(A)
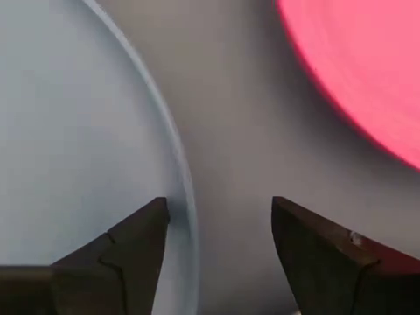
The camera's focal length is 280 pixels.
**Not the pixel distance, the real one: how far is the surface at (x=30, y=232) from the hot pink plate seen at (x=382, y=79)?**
Approx. 156 mm

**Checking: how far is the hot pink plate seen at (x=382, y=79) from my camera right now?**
Approx. 125 mm

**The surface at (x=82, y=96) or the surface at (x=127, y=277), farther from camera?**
The surface at (x=82, y=96)

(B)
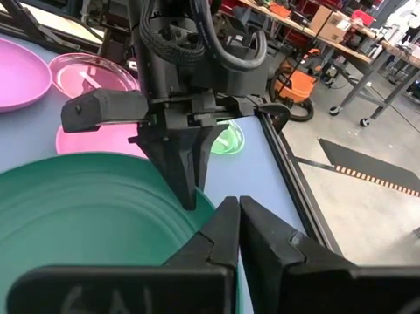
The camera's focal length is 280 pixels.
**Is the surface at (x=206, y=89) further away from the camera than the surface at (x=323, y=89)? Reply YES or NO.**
NO

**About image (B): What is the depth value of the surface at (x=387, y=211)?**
Approx. 2301 mm

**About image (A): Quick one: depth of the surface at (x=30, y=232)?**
Approx. 104 mm

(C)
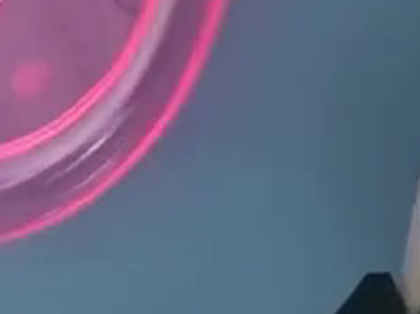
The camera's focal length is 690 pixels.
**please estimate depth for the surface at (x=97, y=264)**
Approx. 177 mm

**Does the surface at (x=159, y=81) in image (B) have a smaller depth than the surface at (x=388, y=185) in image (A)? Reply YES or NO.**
NO

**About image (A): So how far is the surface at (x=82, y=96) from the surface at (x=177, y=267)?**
Approx. 78 mm

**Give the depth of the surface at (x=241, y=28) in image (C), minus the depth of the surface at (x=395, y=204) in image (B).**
-2290 mm

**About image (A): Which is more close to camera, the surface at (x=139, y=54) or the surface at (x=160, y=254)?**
The surface at (x=160, y=254)

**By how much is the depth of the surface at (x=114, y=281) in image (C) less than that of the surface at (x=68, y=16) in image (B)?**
477 mm

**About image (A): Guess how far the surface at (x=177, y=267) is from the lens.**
Approx. 109 mm

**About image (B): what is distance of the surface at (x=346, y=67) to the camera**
Approx. 3672 mm

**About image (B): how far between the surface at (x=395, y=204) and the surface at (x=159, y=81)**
Approx. 2808 mm

